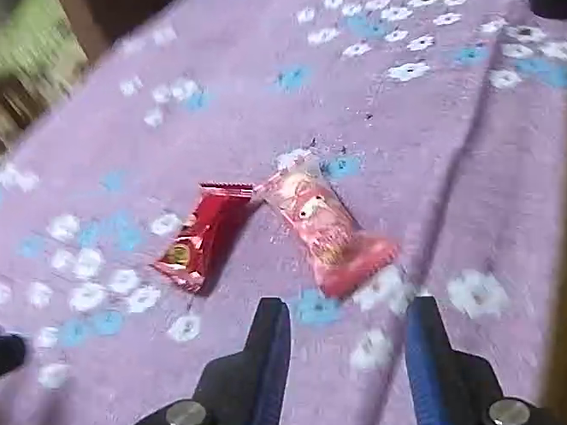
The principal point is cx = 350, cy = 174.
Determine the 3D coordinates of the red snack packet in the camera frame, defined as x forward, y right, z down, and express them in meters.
(0.276, -0.078, 0.035)
